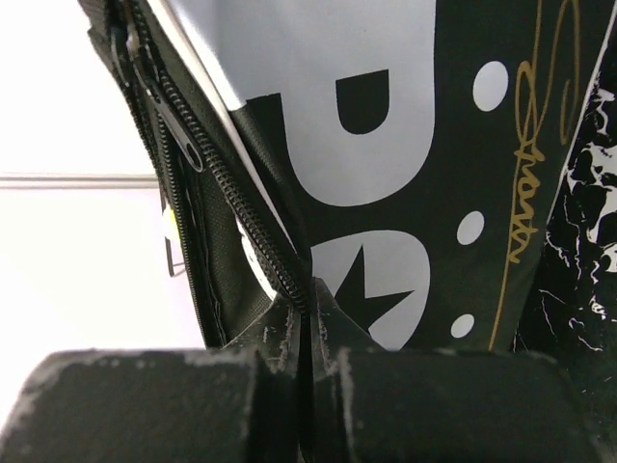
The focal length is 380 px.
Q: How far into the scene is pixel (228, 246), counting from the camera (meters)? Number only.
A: 0.119
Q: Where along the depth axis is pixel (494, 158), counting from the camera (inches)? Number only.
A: 7.5
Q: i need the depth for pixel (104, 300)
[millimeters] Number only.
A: 842
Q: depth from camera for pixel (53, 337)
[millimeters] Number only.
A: 779
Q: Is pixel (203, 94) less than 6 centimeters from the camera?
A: no
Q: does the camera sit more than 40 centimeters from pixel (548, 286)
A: no
